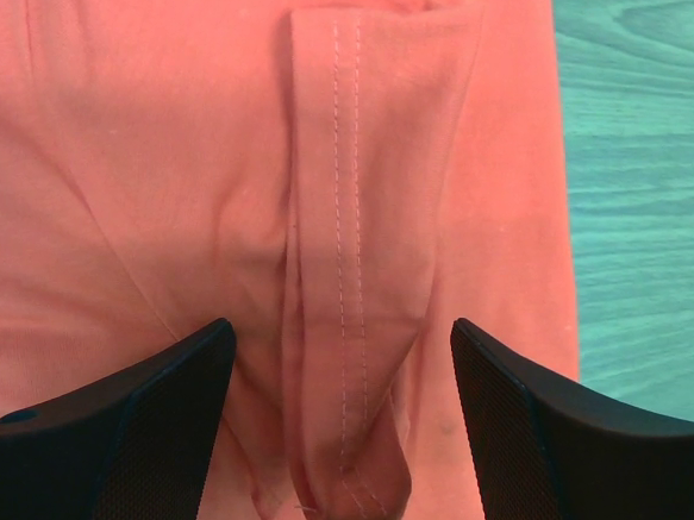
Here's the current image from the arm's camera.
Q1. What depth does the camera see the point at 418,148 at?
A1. It's roughly 15.2 cm from the lens.

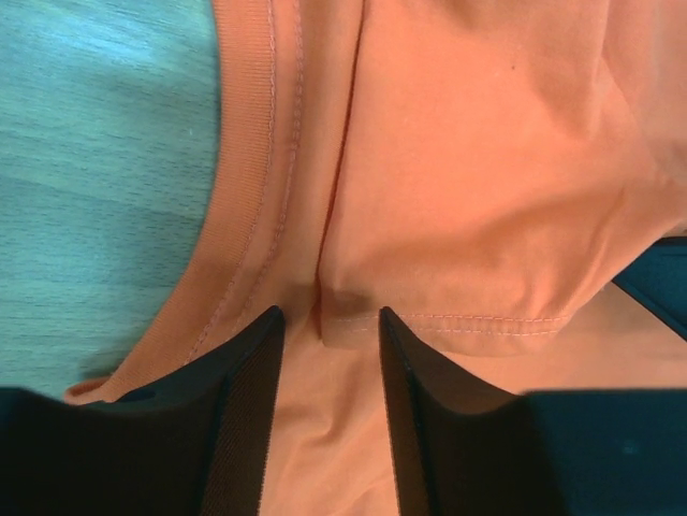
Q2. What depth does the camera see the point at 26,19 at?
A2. It's roughly 11.2 cm from the lens.

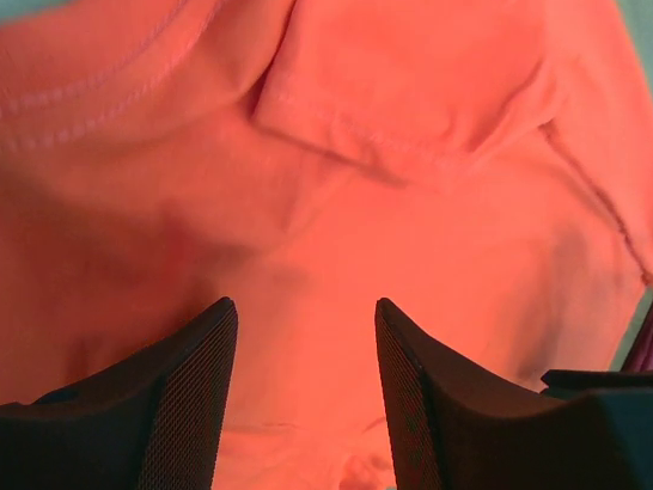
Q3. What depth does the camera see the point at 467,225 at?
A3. It's roughly 25.9 cm from the lens.

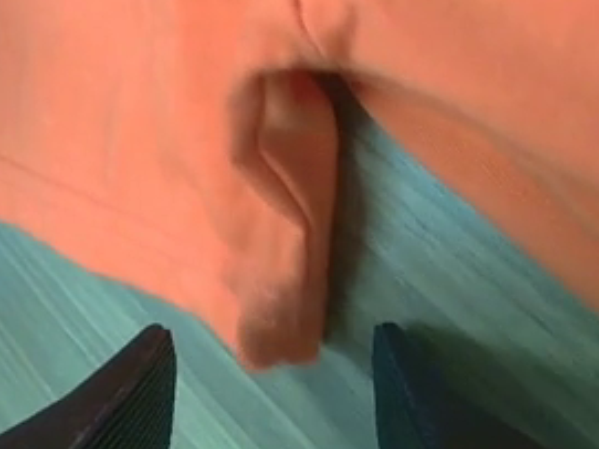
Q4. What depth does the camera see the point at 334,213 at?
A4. It's roughly 14.8 cm from the lens.

